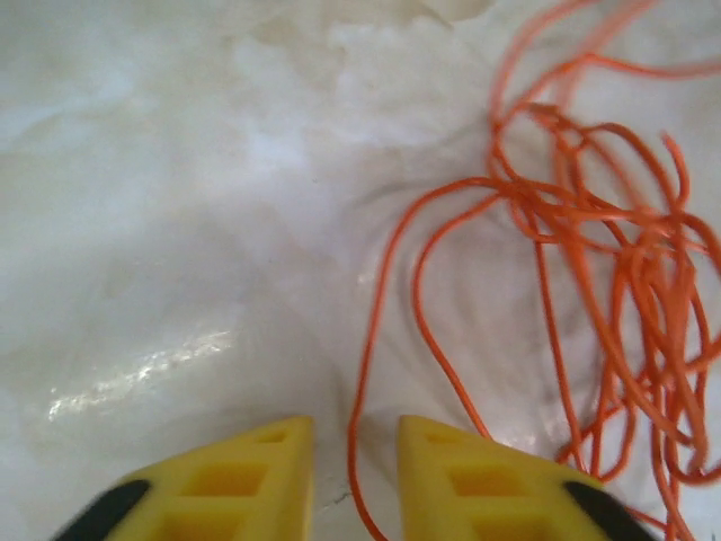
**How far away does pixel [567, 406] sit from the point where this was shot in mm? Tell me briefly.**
102 mm or so.

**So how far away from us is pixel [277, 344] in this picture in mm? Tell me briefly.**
95 mm.

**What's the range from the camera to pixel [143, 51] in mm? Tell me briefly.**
It's 94 mm away.

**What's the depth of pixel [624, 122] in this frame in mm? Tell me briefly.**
I'd estimate 110 mm.

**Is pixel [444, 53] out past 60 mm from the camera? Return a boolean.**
true

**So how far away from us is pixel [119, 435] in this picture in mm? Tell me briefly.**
Depth: 89 mm.

